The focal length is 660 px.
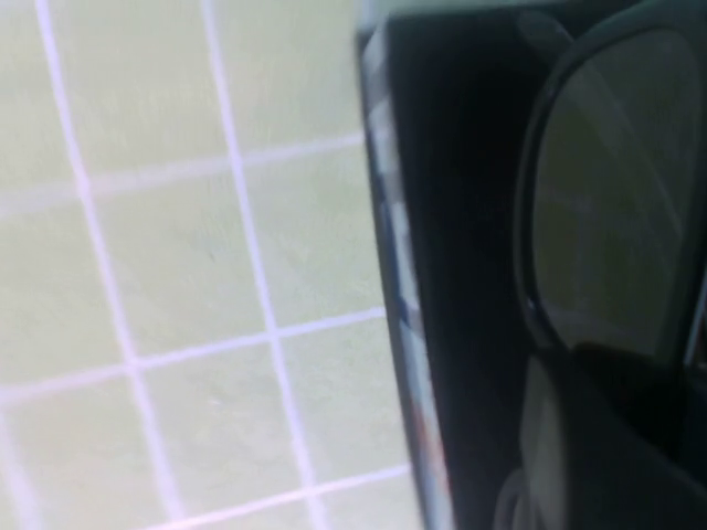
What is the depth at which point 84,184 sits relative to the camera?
0.18 metres

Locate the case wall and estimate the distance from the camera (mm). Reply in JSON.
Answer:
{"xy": [403, 287], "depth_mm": 190}

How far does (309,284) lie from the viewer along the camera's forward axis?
0.19 metres

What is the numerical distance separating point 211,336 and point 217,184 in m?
0.04

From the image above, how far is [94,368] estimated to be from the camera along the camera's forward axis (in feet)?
0.61

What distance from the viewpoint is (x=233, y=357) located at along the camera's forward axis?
0.627 ft

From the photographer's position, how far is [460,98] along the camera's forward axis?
18.1 centimetres

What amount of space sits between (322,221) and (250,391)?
54mm

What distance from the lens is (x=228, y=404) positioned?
0.19 meters

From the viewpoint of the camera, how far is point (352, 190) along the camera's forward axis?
0.611ft

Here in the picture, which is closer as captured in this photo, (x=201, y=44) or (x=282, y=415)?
(x=201, y=44)

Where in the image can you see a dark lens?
[613,221]

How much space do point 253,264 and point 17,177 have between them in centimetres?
6.5

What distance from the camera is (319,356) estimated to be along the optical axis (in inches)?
7.63

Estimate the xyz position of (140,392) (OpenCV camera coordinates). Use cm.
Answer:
(-5.8, 3.4, 19.0)

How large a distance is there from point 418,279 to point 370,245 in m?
0.02

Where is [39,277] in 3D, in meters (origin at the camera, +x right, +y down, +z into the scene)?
(-0.082, 0.001, 0.181)
